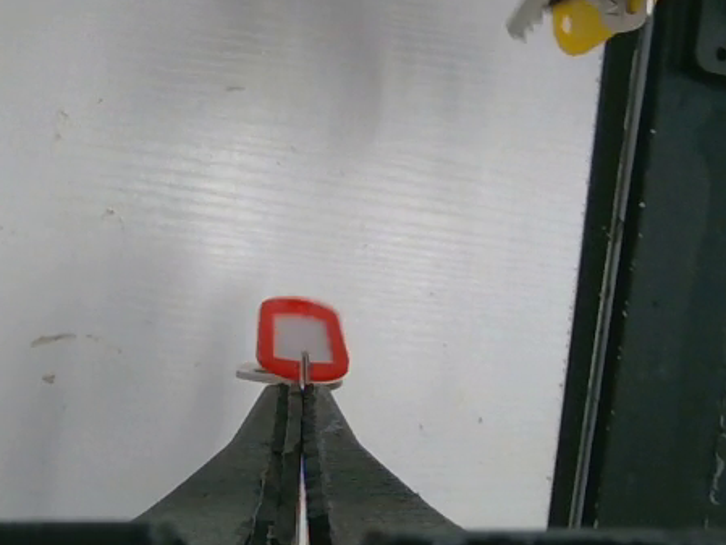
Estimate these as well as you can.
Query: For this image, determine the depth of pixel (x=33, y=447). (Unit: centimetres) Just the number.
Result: 27.5
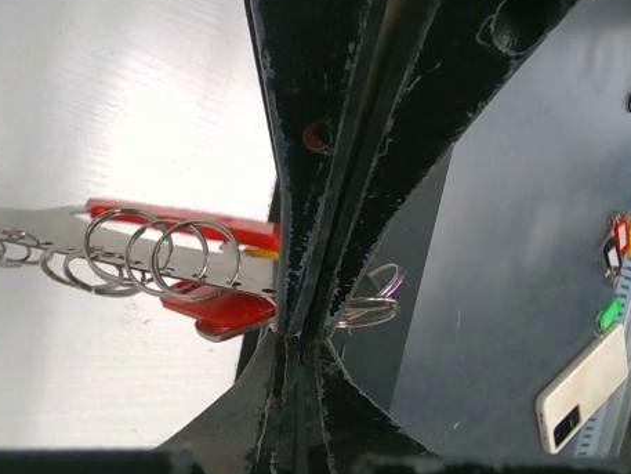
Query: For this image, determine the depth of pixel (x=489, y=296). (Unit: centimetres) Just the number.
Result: 55.5
